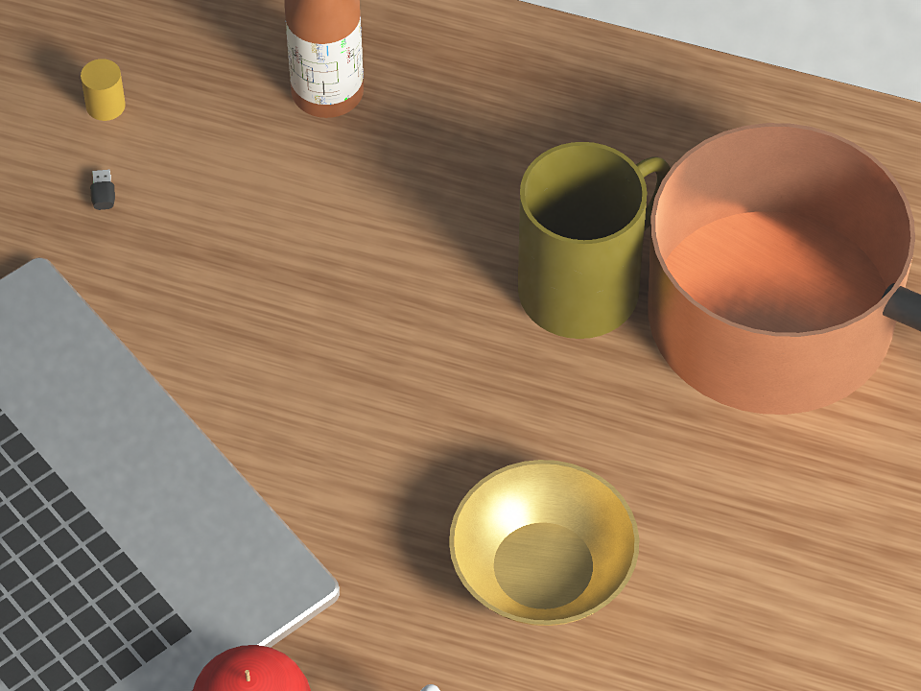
**Question:** Where along the depth axis is the pot at <779, 267>, counting from the camera?
**Answer:** The camera is separated from the pot at <779, 267> by 2.07 meters.

**Question:** From this vantage point, how far off is the point at <92, 186>?
**Answer:** The camera sees the point at <92, 186> at a depth of 2.10 meters.

**Question:** Could you estimate how far the cylinder at <103, 89> is from the camera?
**Answer:** Measured from the camera, the cylinder at <103, 89> is 2.12 meters away.

**Question:** How far back from the lens is the point at <880, 326>?
**Answer:** The estimated depth of the point at <880, 326> from the camera is 1.97 meters.

**Question:** Which is at a greater distance from the camera, the mug at <583, 209> or the point at <652, 13>?
**Answer:** Looking at the mug at <583, 209> and the point at <652, 13>, the one further back is the point at <652, 13>.

**Question:** I need the actual distance from the cylinder at <103, 89> to the pot at <779, 267>, not the on-screen one.
**Answer:** Measured in 3D, the distance from the cylinder at <103, 89> to the pot at <779, 267> is 0.48 meters.

